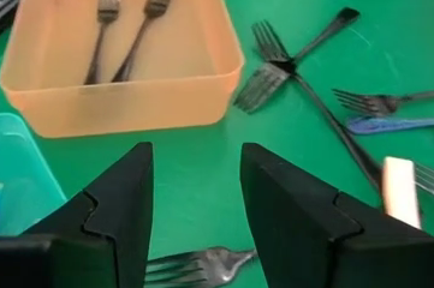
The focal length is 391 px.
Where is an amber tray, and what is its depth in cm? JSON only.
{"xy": [123, 30], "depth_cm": 42.7}
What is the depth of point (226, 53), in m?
0.35
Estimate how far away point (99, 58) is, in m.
0.40
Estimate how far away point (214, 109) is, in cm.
32.0
